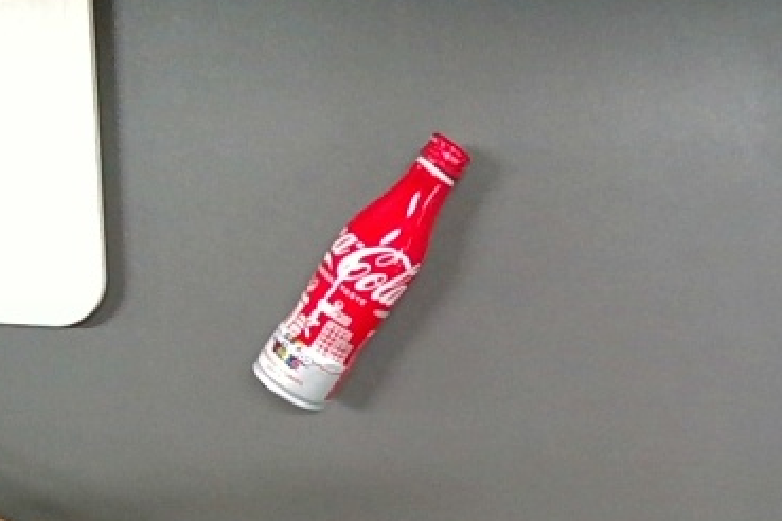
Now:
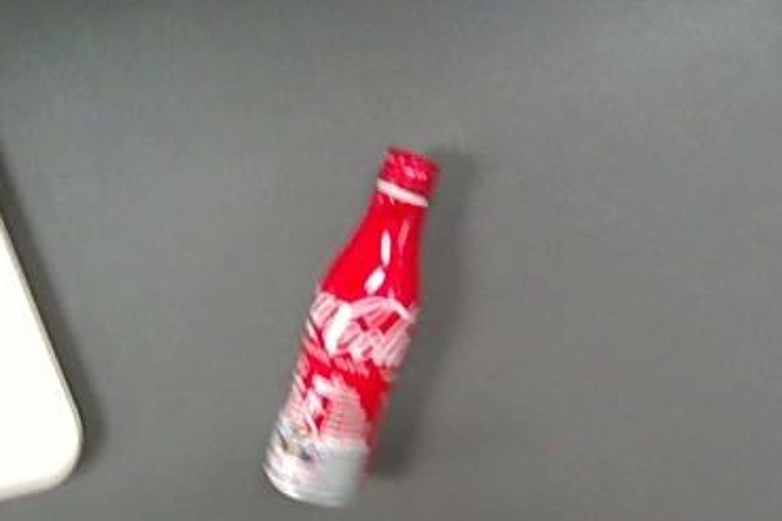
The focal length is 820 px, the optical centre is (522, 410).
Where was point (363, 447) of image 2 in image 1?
[341, 364]
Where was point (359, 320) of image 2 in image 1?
[370, 260]
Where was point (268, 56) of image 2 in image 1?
[359, 33]
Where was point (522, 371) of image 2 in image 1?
[490, 346]
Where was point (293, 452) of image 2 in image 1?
[282, 353]
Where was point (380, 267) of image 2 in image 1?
[400, 224]
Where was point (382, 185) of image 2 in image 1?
[421, 159]
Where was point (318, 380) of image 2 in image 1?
[322, 299]
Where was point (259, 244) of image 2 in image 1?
[305, 180]
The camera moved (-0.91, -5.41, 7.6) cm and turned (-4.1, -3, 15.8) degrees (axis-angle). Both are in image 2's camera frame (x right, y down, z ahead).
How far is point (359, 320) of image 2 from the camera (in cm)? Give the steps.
Same point in image 1: (370, 260)
Lens distortion: small
Without the rotation = (370, 260) rotated by (4.1, 3, -15.8) degrees = (369, 243)
Shift in y = 243 - 320 = -77 px
Pixels from centre = 243 - 410 = -167 px
Depth = (focal length * move down - pixels from centre * move ahead) / shift = (820 * (-5.41) - (-167) * 7.6) / (-77) = (-4436.2 - (-1269.2)) / (-77) = -3167 / (-77) = 41.1 cm
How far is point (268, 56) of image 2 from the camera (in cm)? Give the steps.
Same point in image 1: (359, 33)
Lens distortion: small
Without the rotation = (359, 33) rotated by (4.1, 3, -15.8) degrees = (292, 20)
Shift in y = 20 - 56 = -36 px
Pixels from centre = 20 - 410 = -390 px
Depth = (focal length * move down - pixels from centre * move ahead) / shift = (820 * (-5.41) - (-390) * 7.6) / (-36) = (-4436.2 - (-2964)) / (-36) = -1472.2 / (-36) = 40.9 cm
